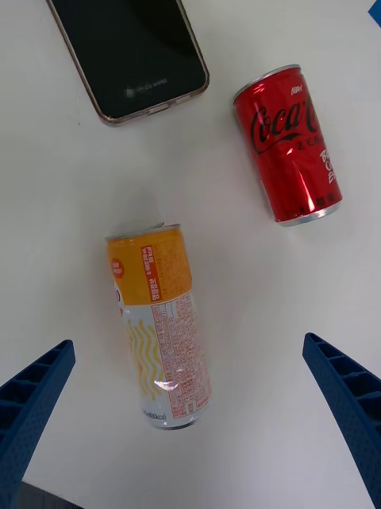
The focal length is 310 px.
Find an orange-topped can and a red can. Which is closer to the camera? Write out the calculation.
Orange-topped can: pixel (159, 330), depth ≈ 19.3 cm
Red can: pixel (291, 147), depth ≈ 21.4 cm
Depths: 19.3 < 21.4
Closer to the camera: orange-topped can
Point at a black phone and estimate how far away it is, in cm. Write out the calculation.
Position in the image: (131, 56)
Opposite edges: (76, 66), (188, 22)
Apparent span = sqrt((188 - 76)^2 + (66 - 22)^2) = 120 px
True span ≈ 7.9 cm
Depth = focal length * true span / apparent span = 310 * 7.9 / 120 = 20.4 cm
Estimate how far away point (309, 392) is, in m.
0.284
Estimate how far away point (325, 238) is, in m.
0.280
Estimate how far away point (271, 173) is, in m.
0.227
